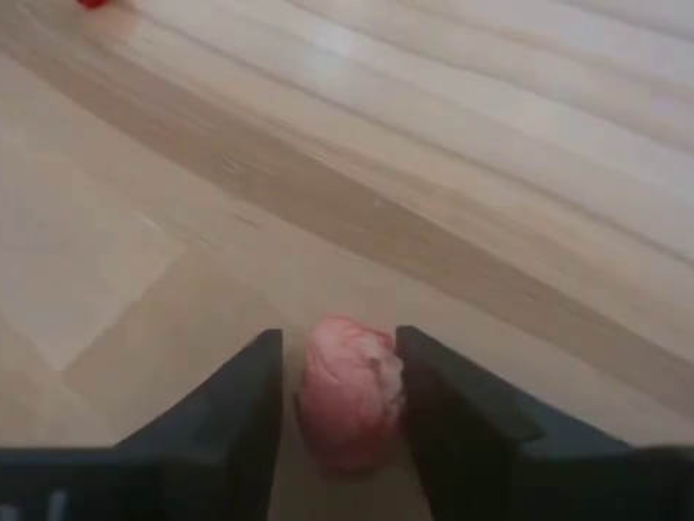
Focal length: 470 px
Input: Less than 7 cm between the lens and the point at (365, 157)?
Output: No.
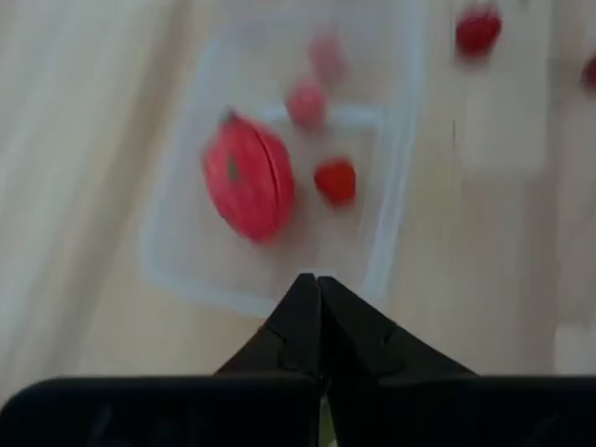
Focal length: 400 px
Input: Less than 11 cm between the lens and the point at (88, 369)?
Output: No.
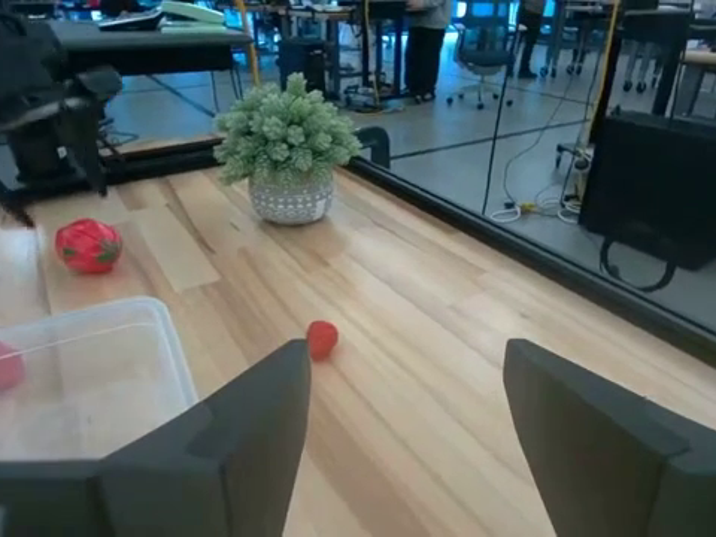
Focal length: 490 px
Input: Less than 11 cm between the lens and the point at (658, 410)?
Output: Yes.
